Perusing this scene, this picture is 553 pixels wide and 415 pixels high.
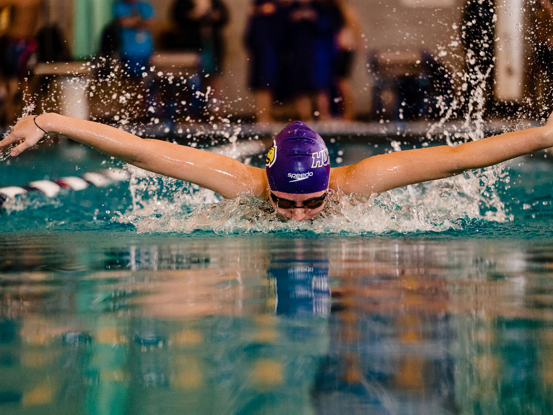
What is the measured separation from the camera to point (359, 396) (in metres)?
2.28

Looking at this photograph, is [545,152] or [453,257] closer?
[453,257]

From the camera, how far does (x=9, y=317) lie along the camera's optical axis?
11.1 ft

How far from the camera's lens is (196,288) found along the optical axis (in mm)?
4077

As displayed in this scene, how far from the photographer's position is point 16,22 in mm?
20198

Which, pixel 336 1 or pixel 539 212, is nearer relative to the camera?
pixel 539 212

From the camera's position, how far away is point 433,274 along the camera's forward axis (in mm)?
4428

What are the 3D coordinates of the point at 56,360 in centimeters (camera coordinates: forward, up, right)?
(267, -32, -45)

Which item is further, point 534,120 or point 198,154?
point 534,120

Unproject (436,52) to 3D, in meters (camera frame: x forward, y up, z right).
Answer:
(20.74, 2.50, 2.58)

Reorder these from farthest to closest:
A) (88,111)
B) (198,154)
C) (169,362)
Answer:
(88,111) → (198,154) → (169,362)

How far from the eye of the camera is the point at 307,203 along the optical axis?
607 centimetres

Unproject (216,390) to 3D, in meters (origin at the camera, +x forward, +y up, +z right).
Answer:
(2.34, -0.33, -0.11)

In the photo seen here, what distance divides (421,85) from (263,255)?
14.8 m

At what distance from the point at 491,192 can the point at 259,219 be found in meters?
4.25

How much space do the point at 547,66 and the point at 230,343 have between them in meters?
18.6

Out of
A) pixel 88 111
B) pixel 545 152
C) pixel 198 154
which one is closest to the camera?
pixel 198 154

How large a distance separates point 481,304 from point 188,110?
17.2 m

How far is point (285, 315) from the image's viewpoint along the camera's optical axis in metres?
3.37

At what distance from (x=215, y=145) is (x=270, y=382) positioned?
15.0 m

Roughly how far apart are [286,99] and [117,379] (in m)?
17.0

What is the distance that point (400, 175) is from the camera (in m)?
6.25

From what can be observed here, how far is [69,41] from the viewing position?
19.8 meters
